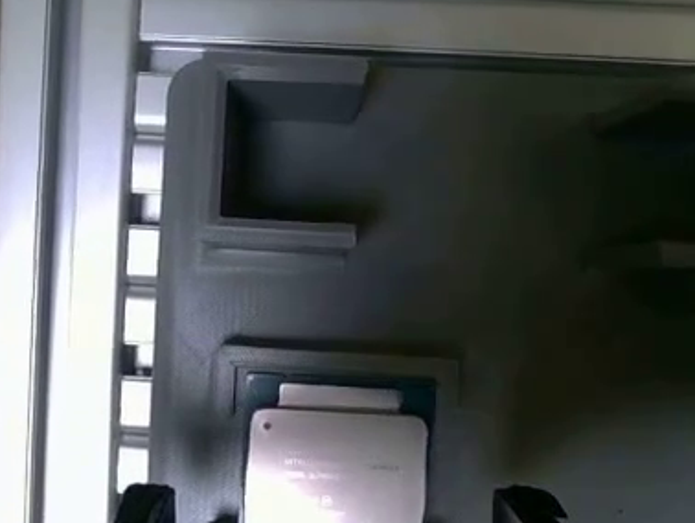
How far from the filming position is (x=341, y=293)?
183 mm

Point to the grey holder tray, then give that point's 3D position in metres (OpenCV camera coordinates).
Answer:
(513, 255), at (0.041, -0.001, 0.185)

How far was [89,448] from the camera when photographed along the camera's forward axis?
0.184 meters

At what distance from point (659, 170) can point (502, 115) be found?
1.60 inches

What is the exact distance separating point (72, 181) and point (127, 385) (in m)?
0.056

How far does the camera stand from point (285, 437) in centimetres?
16.6

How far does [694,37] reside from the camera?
0.643 feet

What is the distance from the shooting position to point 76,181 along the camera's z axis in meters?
0.187

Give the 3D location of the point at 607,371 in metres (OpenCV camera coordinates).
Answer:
(0.064, 0.027, 0.186)

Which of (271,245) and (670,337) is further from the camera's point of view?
(670,337)

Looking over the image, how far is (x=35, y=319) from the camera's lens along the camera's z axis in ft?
0.606

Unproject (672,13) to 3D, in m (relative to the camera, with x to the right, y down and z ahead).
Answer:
(0.082, -0.063, 0.196)

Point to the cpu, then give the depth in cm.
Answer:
(337, 488), 16.7 cm

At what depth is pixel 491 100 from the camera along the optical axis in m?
0.187

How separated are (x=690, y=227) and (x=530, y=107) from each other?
49mm

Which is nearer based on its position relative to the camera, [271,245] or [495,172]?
[271,245]

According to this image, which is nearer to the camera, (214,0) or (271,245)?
(271,245)

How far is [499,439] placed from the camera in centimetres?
18.5

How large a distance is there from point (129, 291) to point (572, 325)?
0.113 metres
